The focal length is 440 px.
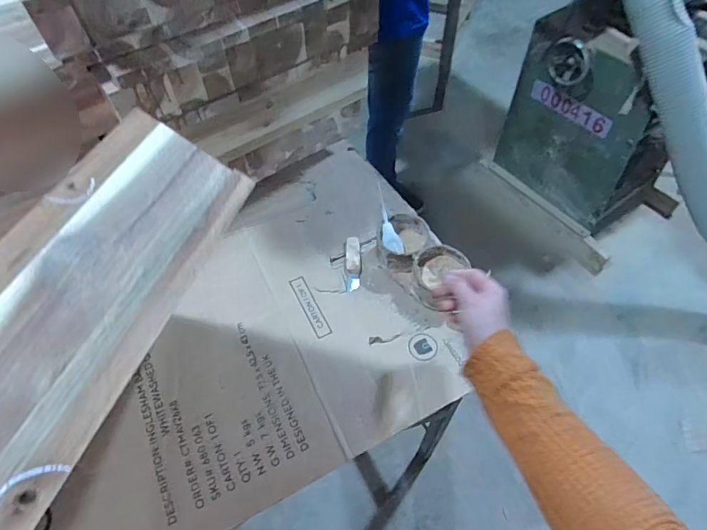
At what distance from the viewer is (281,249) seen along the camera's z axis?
2.338 feet

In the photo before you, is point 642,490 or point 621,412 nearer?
point 642,490

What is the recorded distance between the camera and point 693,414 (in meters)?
1.336

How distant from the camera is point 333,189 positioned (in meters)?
0.792

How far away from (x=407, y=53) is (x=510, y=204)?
2.382 ft

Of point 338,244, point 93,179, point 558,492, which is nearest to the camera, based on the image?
point 93,179

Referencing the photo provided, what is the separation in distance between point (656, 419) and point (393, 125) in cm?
124.8

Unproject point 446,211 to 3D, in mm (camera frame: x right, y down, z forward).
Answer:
(363, -210, 1700)

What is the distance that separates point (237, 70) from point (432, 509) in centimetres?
119.0

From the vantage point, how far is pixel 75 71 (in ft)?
1.724

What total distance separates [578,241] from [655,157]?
0.379 metres

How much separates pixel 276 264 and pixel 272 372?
178mm

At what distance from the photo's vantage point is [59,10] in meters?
0.460

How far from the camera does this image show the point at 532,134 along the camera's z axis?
5.132 ft

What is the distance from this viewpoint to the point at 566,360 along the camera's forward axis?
1454 mm

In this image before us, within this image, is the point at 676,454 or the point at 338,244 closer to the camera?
the point at 338,244

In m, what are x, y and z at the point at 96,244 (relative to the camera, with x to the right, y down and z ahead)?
(-0.159, -0.013, 0.269)

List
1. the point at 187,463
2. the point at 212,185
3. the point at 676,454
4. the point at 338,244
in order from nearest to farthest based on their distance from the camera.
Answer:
the point at 212,185 < the point at 187,463 < the point at 338,244 < the point at 676,454

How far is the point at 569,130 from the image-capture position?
1451mm

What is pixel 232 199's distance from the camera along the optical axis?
0.331m

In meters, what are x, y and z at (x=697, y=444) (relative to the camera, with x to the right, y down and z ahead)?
(1.022, 0.535, 1.296)

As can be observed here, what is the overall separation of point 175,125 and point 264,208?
0.701ft

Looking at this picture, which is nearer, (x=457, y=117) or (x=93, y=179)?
(x=93, y=179)
